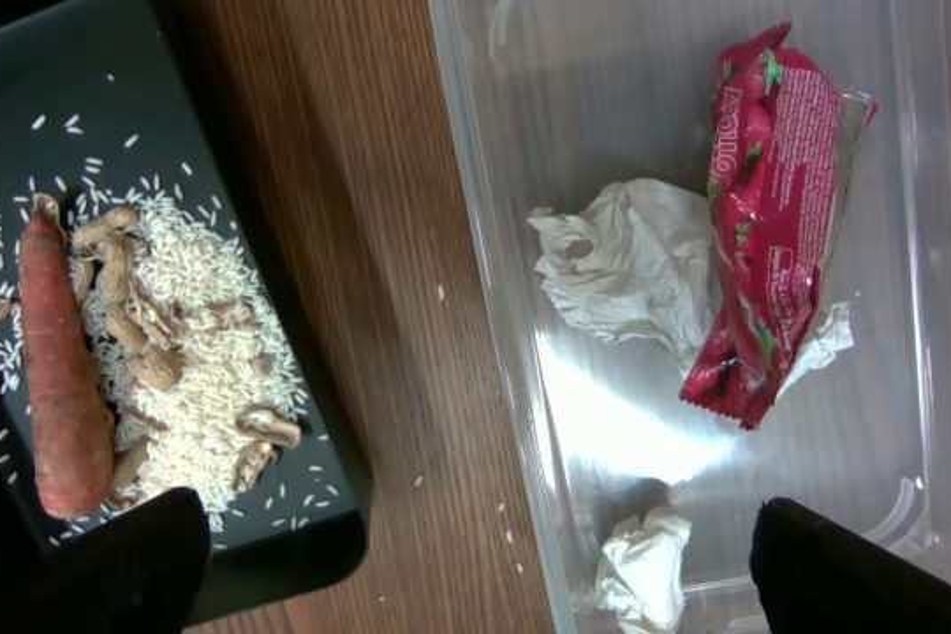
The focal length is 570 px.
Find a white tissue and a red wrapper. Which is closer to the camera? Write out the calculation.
White tissue: at (640, 590), depth ~ 24.0 cm
Red wrapper: at (775, 99), depth ~ 19.4 cm
Depths: 19.4 < 24.0
Closer to the camera: red wrapper
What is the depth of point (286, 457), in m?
0.26
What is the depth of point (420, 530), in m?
0.27
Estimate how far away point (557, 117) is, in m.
0.24
